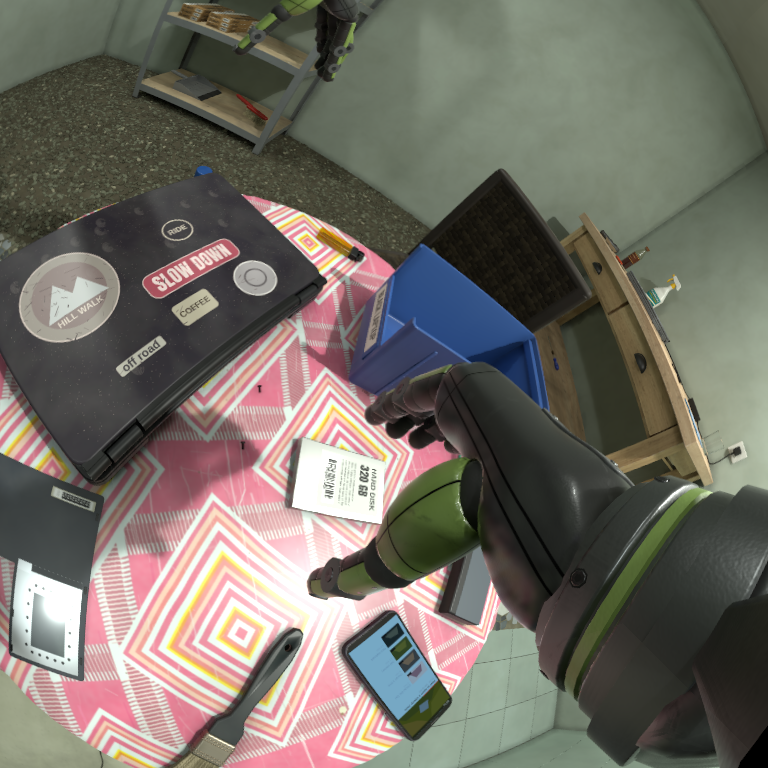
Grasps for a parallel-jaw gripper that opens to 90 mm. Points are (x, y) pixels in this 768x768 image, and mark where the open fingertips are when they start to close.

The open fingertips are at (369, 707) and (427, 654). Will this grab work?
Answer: Yes

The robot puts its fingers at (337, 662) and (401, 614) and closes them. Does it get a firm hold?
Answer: No

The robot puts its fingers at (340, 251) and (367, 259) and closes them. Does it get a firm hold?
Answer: Yes

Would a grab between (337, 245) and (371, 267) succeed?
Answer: Yes

